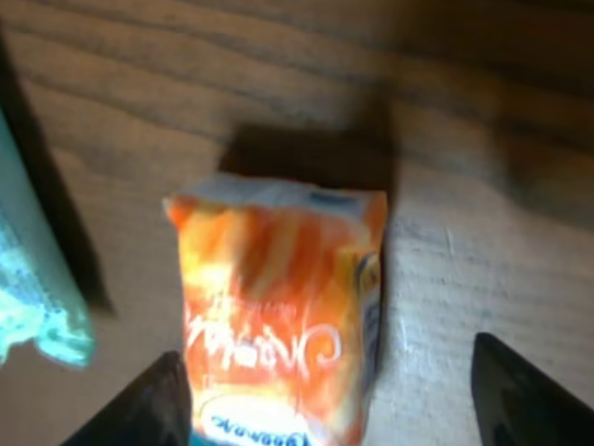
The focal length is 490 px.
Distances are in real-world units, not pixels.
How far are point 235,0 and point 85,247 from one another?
9.7 cm

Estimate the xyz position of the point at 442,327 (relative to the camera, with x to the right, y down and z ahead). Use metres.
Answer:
(0.041, 0.029, 0.136)

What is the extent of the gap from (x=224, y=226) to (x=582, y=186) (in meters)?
0.084

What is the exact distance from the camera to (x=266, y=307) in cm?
11.2

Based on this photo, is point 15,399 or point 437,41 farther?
point 15,399

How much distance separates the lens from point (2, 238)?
0.491ft

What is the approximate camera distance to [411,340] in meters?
0.141

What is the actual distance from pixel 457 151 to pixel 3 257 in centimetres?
13.4

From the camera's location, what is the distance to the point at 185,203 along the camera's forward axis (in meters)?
0.117

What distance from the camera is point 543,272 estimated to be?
0.122m

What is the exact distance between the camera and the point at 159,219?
156 mm

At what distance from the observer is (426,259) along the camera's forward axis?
13.1 centimetres

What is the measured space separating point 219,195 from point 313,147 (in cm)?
3.0

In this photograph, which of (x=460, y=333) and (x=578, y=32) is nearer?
(x=578, y=32)

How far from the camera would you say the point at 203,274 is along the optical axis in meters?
0.115

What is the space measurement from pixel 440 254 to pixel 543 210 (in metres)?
0.028

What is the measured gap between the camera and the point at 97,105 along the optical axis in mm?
150

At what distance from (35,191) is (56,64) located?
45 mm

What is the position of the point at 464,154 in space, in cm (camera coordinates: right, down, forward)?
(4.2, -1.7, 11.9)

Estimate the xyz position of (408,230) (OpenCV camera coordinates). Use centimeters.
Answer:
(3.0, 0.2, 13.0)

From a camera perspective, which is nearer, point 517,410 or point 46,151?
point 517,410

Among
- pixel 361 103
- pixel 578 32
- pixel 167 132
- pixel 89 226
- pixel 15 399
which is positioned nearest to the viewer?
pixel 578 32

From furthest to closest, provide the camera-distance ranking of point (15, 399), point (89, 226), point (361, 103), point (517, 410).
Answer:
point (15, 399) > point (89, 226) > point (361, 103) > point (517, 410)
